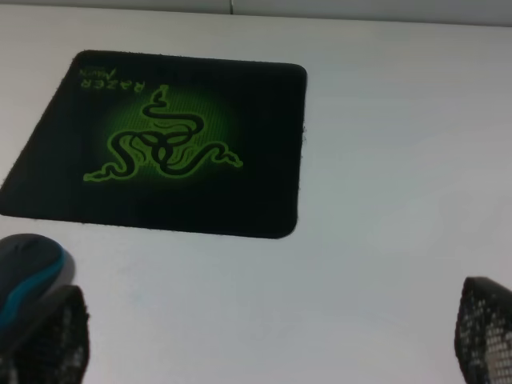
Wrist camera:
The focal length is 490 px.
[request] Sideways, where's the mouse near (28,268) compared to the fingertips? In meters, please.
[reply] Left: 0.170 m.
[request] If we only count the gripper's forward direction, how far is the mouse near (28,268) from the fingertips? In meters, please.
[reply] Approximately 0.230 m.
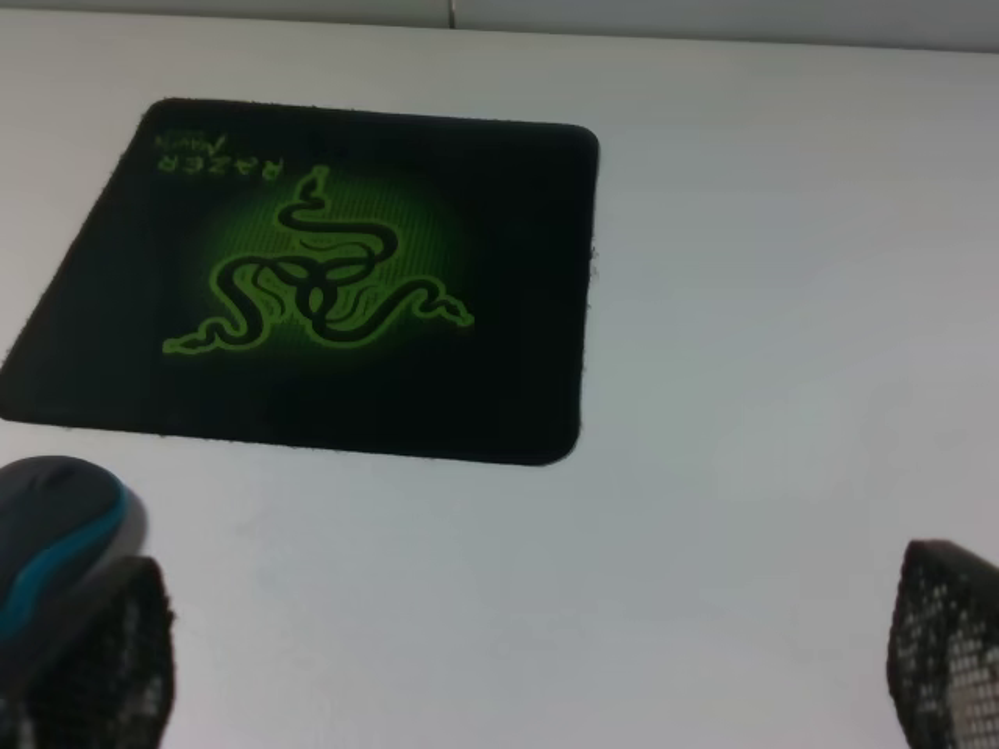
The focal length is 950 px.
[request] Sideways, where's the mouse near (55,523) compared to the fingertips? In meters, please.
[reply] Left: 0.171 m.
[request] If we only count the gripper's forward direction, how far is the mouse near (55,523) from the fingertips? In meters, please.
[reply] Approximately 0.230 m.
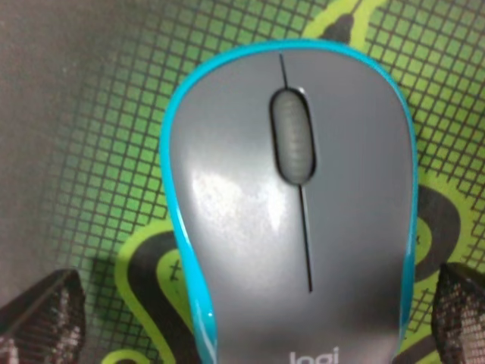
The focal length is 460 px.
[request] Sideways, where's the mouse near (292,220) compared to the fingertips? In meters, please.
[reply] Right: 0.007 m.
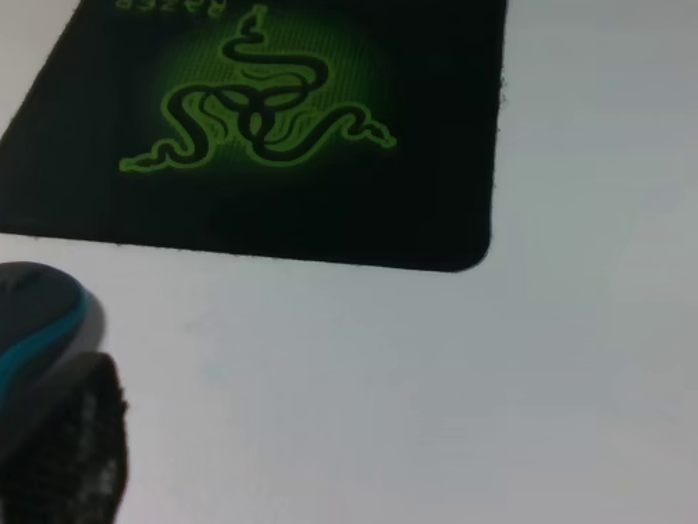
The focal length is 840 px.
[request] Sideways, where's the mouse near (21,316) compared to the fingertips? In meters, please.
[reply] Left: 0.172 m.
